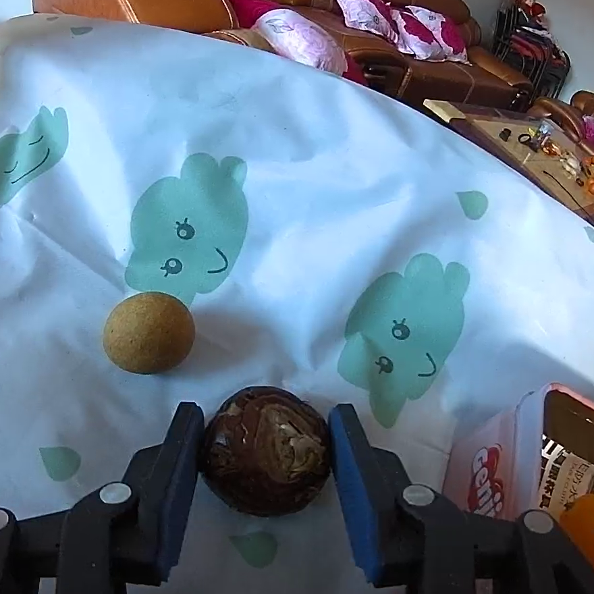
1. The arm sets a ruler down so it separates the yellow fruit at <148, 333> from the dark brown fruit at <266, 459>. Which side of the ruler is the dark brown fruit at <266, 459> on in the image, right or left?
right
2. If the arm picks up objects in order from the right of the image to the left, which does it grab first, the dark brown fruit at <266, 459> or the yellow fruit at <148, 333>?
the dark brown fruit
